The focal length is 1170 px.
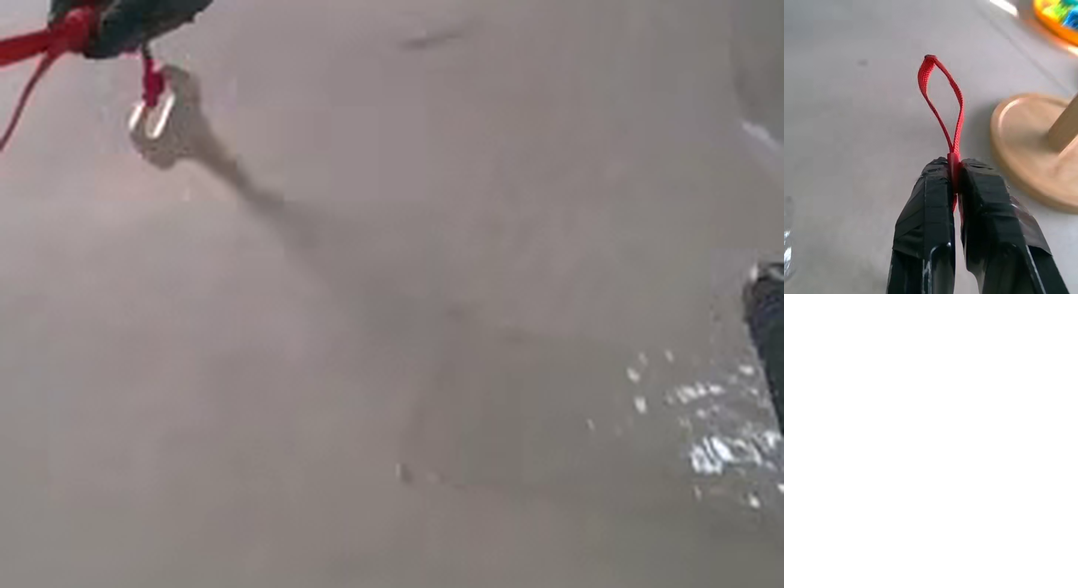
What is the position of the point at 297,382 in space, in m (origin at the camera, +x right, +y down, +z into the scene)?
(-0.023, 0.021, 0.282)

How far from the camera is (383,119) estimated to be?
342mm

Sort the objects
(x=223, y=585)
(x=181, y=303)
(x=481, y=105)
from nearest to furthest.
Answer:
(x=223, y=585), (x=181, y=303), (x=481, y=105)

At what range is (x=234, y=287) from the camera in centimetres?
29.8

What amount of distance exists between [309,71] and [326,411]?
0.396 ft

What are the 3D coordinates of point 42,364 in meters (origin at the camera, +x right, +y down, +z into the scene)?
(-0.086, 0.018, 0.280)

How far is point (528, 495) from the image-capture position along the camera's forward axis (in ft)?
0.88

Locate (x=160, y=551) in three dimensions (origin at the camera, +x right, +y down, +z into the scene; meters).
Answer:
(-0.050, 0.056, 0.252)

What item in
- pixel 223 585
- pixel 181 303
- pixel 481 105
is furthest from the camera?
pixel 481 105

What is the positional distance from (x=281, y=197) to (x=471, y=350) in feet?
0.23

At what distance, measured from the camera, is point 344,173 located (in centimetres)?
32.7

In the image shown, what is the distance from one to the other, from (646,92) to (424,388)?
0.13m

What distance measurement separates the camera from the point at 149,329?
0.29 metres

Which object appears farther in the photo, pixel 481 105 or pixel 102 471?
pixel 481 105

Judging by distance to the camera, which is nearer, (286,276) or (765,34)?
(286,276)

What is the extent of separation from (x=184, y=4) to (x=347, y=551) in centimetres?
12.4

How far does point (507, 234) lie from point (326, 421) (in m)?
0.08

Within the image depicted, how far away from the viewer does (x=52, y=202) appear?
1.029ft

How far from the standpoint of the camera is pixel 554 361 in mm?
291

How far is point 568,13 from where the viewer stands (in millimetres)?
377

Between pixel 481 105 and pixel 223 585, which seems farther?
pixel 481 105

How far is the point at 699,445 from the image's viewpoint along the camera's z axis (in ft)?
0.91

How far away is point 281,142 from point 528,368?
0.10 m
